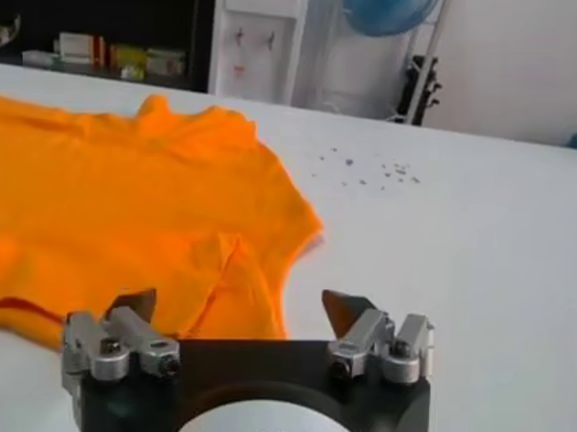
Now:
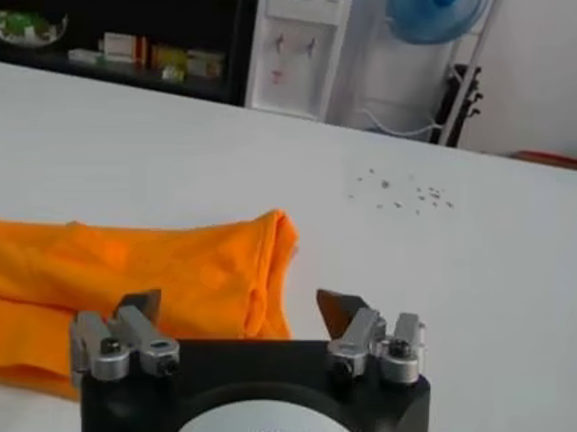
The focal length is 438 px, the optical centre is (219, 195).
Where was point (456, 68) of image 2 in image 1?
[414, 59]
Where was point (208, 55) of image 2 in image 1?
[168, 53]
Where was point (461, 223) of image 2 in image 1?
[429, 197]
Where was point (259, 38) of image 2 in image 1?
[218, 32]
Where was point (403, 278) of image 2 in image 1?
[371, 254]
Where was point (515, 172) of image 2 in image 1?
[478, 147]
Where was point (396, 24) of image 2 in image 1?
[354, 16]
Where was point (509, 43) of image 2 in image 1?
[463, 34]
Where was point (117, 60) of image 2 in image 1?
[75, 61]
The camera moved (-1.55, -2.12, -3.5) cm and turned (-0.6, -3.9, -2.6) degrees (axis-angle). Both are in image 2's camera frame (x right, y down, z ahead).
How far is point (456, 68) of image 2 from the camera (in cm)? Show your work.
In image 1: (414, 59)
Lens distortion: small
Without the rotation = (414, 59) rotated by (0.6, 3.9, 2.6) degrees = (458, 59)
Parallax in y = 59 - 68 = -9 px, too small to triangulate
Depth ~ 166.8 cm
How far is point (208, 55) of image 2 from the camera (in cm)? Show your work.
In image 1: (168, 53)
Lens distortion: small
Without the rotation = (168, 53) rotated by (0.6, 3.9, 2.6) degrees = (204, 47)
Parallax in y = 47 - 55 = -8 px, too small to triangulate
Depth ~ 183.1 cm
